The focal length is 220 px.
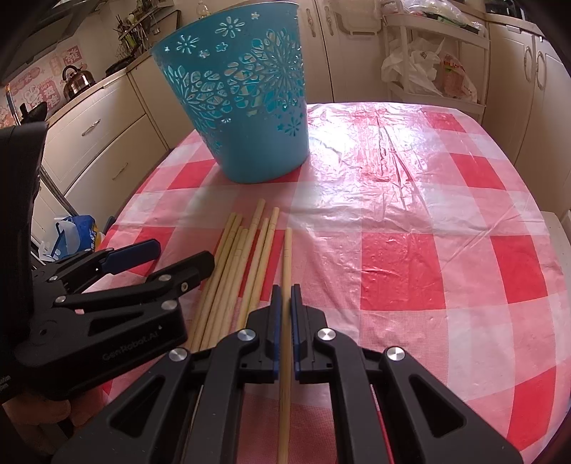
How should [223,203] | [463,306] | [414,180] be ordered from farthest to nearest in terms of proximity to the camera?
[223,203]
[414,180]
[463,306]

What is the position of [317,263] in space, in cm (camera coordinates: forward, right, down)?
(14.2, 2.0, 1.6)

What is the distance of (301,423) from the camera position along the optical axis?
0.275 feet

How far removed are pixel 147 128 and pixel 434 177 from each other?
152.0 cm

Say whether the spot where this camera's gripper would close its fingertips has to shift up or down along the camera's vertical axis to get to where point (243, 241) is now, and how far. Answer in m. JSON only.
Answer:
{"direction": "up", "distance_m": 0.035}

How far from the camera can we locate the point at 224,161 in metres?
0.191

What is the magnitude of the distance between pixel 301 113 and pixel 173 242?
16.5 centimetres

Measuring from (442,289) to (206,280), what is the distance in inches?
6.31

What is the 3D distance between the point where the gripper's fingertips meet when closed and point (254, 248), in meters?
0.050

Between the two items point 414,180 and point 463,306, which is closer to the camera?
point 463,306

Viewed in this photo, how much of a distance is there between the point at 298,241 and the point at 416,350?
106mm

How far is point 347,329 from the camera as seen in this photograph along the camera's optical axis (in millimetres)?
111

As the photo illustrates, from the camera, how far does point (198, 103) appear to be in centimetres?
13.5

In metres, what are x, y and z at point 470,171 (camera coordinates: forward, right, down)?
(0.158, 0.188, -0.070)

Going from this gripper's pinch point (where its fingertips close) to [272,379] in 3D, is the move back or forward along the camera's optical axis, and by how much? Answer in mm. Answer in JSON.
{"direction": "back", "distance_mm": 63}

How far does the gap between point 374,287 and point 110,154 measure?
4.472ft

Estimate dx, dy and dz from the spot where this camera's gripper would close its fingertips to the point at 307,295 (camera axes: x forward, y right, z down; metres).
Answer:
(0.001, 0.011, -0.002)

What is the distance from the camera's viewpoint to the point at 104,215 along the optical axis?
88.8cm

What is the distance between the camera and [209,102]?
0.440ft

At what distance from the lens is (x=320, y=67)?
722 millimetres

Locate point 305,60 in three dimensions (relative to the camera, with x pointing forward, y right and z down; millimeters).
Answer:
(709, 79, -762)

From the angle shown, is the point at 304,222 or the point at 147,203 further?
the point at 147,203

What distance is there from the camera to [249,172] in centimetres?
19.8

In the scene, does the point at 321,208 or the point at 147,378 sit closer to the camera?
the point at 147,378

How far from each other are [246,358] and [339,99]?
1.048m

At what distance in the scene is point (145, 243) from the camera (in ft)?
0.527

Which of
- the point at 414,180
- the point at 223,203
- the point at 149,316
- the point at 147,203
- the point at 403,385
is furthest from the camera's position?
the point at 147,203
